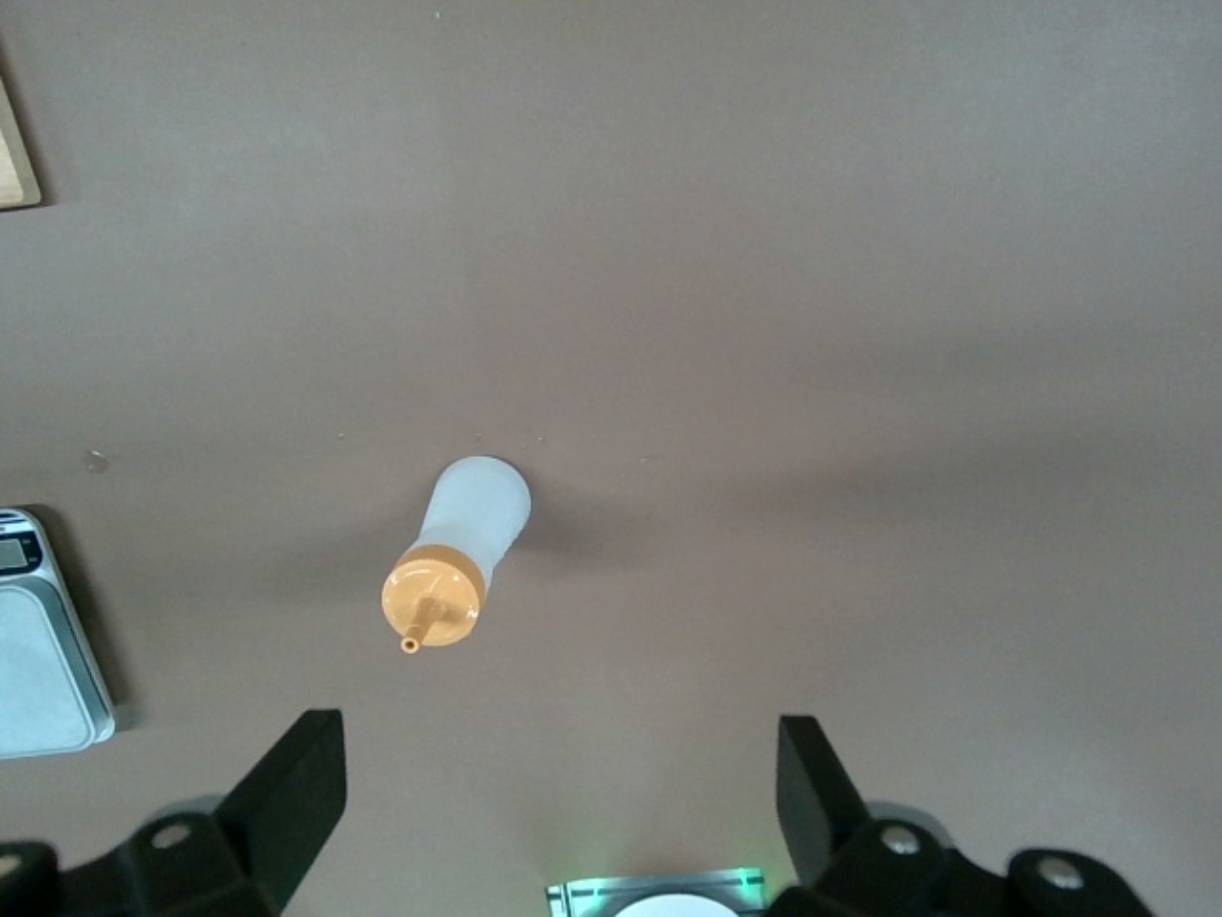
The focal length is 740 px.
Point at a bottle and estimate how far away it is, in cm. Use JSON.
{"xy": [434, 591], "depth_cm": 39.3}
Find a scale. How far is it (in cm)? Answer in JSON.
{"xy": [58, 711], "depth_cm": 56.4}
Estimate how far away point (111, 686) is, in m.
0.600
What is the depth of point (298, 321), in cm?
50.8
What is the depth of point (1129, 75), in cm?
45.7
